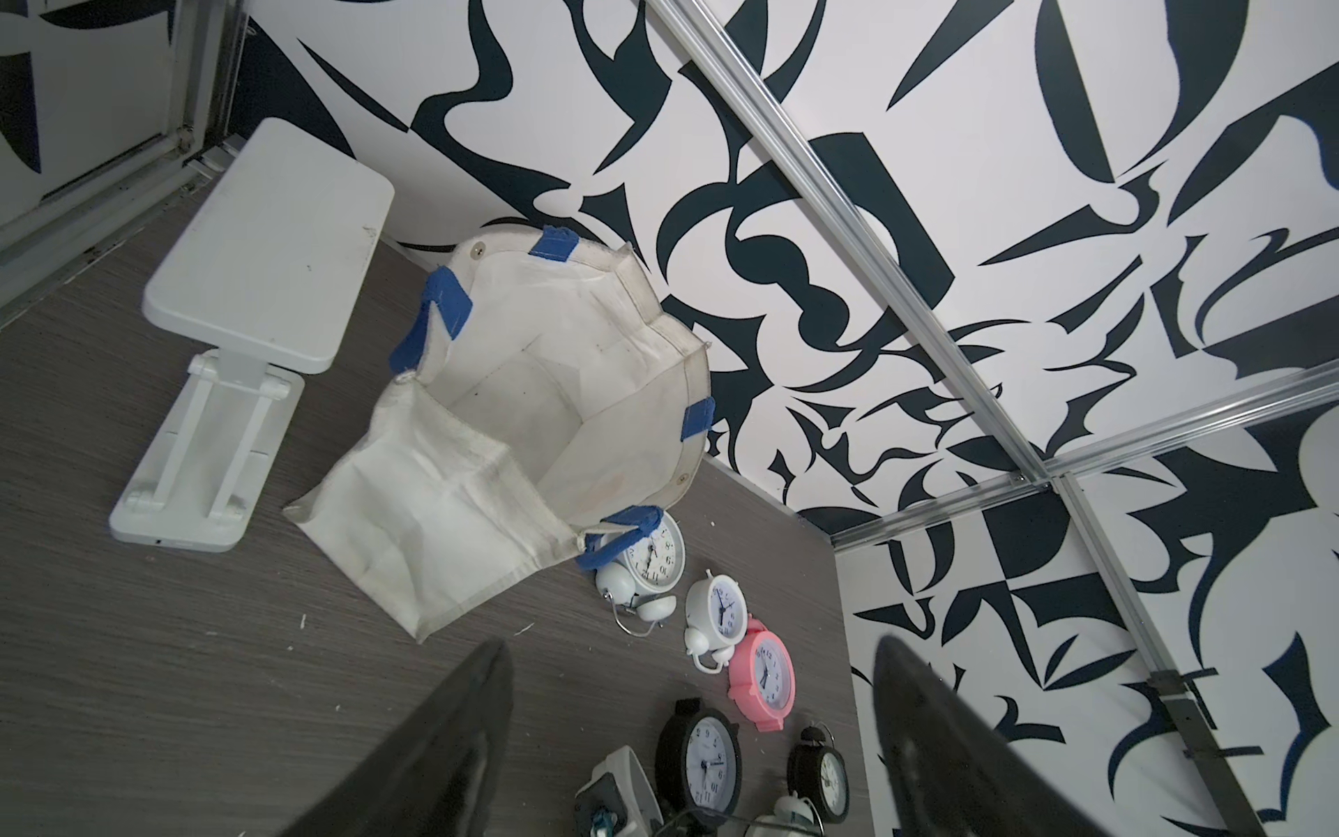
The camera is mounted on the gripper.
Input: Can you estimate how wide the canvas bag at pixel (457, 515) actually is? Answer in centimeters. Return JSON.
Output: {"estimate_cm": 21}
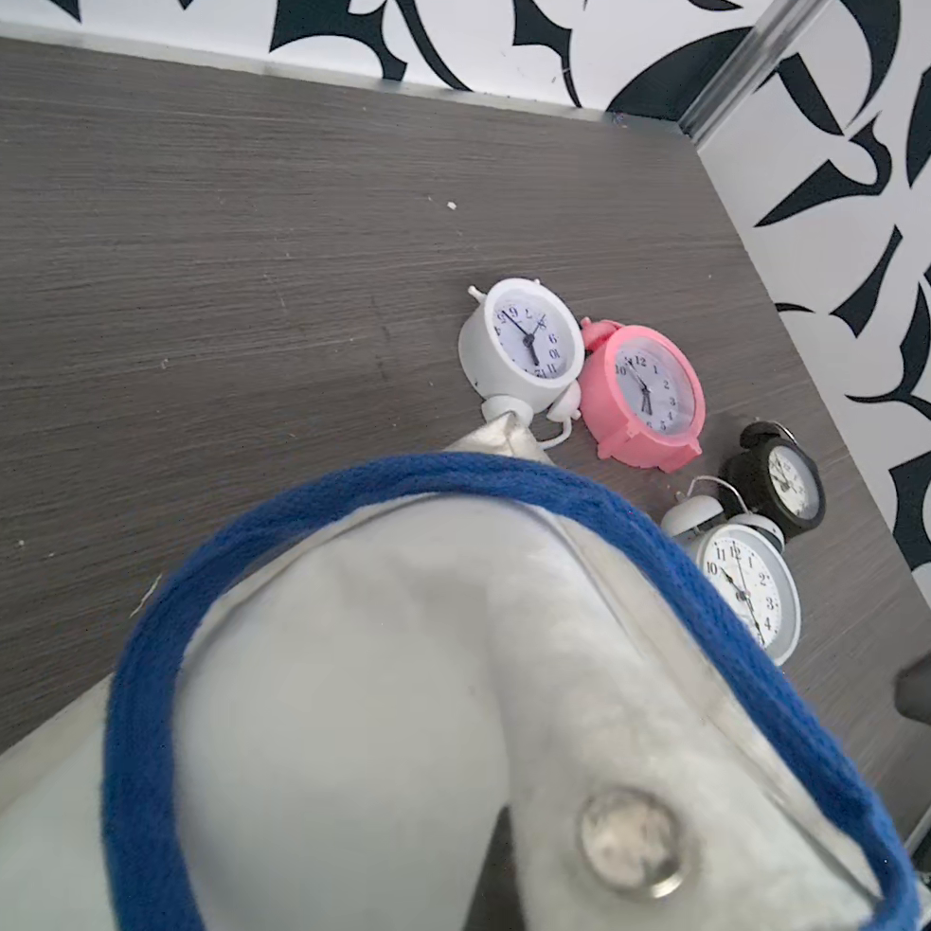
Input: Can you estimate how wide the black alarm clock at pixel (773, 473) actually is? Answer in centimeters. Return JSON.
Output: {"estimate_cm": 10}
